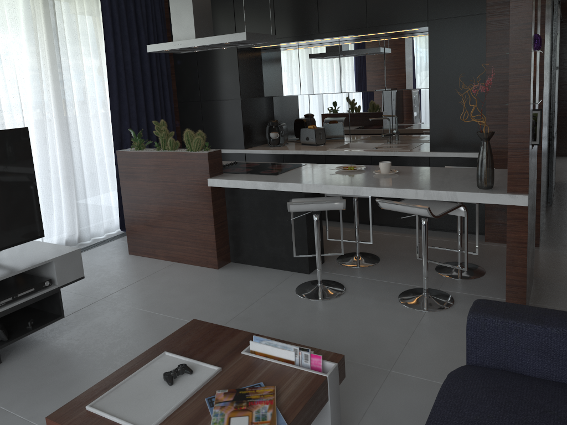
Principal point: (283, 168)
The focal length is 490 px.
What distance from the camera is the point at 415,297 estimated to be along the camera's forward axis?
3200 millimetres

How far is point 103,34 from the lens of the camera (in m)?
5.08

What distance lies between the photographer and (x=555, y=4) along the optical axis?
4978 mm

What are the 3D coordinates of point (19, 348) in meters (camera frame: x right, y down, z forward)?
(-1.57, 1.07, 2.91)

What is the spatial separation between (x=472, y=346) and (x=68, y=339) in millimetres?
2331

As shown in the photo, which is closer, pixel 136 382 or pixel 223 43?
pixel 136 382

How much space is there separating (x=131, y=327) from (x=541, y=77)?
11.4 ft

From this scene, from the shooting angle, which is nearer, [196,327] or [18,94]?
[196,327]

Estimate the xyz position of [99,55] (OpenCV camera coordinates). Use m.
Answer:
(-1.87, -1.16, 4.97)

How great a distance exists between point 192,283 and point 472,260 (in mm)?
2173

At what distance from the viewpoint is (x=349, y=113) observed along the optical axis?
18.1 ft

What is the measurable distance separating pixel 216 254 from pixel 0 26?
2.67 meters

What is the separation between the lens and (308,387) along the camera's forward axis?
181 centimetres

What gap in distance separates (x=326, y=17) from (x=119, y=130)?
8.03 feet

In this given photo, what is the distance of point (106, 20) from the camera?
5017 mm

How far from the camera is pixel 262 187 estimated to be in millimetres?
3578

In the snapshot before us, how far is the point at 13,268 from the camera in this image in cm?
282

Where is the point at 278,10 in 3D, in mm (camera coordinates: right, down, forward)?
(-48, -1617, 4982)

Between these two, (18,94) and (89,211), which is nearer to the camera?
(18,94)

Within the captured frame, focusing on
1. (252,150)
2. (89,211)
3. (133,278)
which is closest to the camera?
(133,278)

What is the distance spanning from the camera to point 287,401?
5.68ft

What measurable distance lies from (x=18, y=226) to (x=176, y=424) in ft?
6.20

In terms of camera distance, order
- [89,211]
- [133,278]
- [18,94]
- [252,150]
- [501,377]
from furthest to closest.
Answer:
[252,150]
[89,211]
[18,94]
[133,278]
[501,377]
